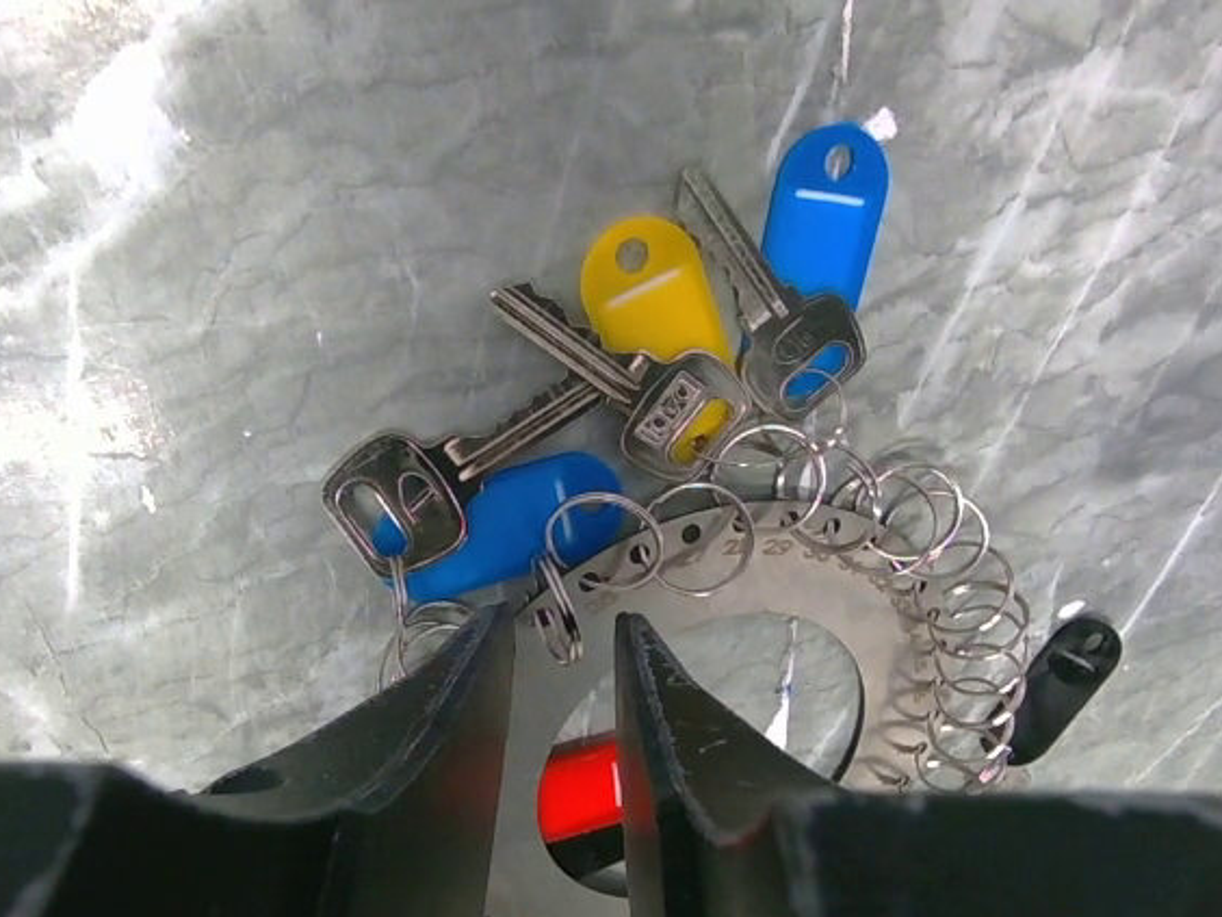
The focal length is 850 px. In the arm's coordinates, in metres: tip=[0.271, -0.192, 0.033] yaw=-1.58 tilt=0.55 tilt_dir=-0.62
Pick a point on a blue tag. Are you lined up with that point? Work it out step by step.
Blue tag: pixel (822, 217)
Spot straight below the gripper: (536, 582)
Gap right in the image ≈ 0.054 m
Gap up in the image ≈ 0.066 m
Image right, in the arm's axes = (cos(yaw), sin(yaw)) = (cos(-1.58), sin(-1.58)) = (-0.009, -1.000)
Image up, in the arm's axes = (-sin(yaw), cos(yaw)) = (1.000, -0.009)
Move = gap right × image right + gap up × image up = 0.054 × (-0.009, -1.000) + 0.066 × (1.000, -0.009) = (0.066, -0.055) m
New position = tip + move = (0.271, -0.192) + (0.066, -0.055) = (0.337, -0.247) m
Distance to move = √(0.066² + (-0.055)²) = 0.086 m
Lined up (within 0.02 m)? 0.086 ≥ 0.02, so no
